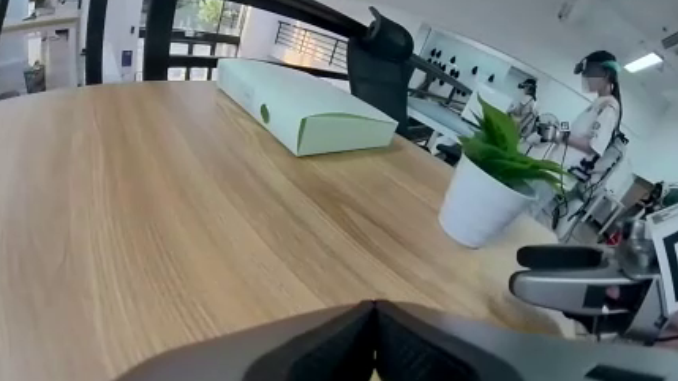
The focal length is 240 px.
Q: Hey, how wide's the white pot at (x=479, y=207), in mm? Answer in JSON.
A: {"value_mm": 85}
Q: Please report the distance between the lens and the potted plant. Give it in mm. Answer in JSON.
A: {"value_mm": 235}
